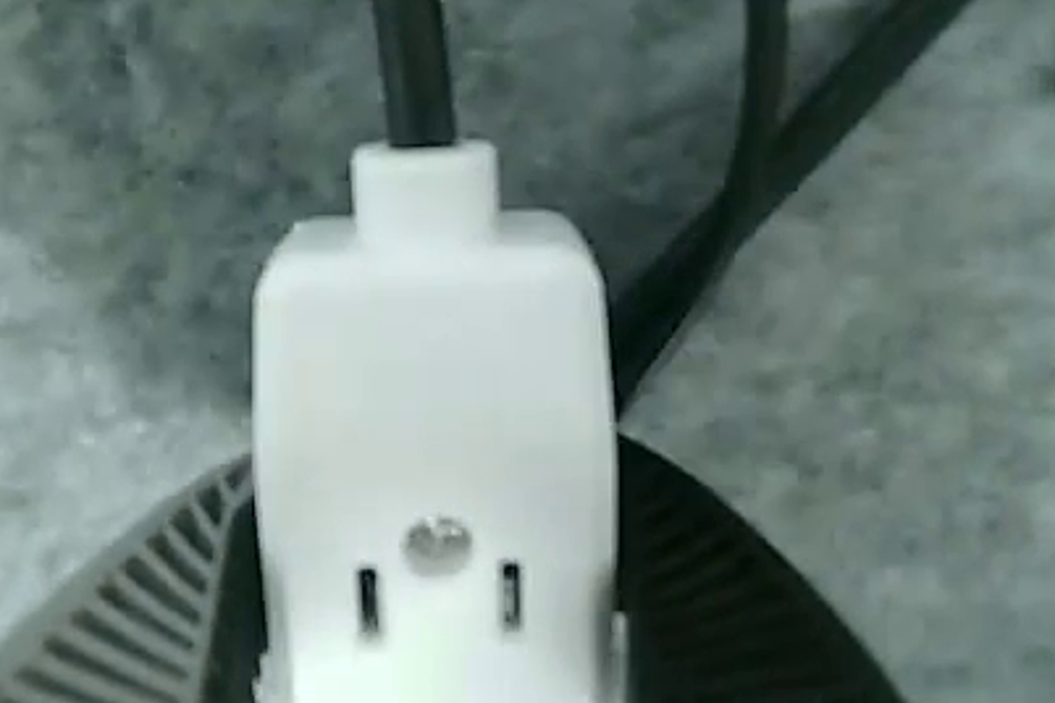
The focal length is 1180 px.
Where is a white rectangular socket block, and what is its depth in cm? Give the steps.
Position in the image: (436, 491)
Opposite edges: (255, 466), (615, 466)
Apparent span = 615 - 255 = 360 px
True span ≈ 3.1 cm
Distance from the camera = focal length × true span / apparent span = 1180 × 3.1 / 360 = 10.2 cm
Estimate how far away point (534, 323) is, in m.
0.099
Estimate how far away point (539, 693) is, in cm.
10.5
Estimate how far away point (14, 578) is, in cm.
13.9
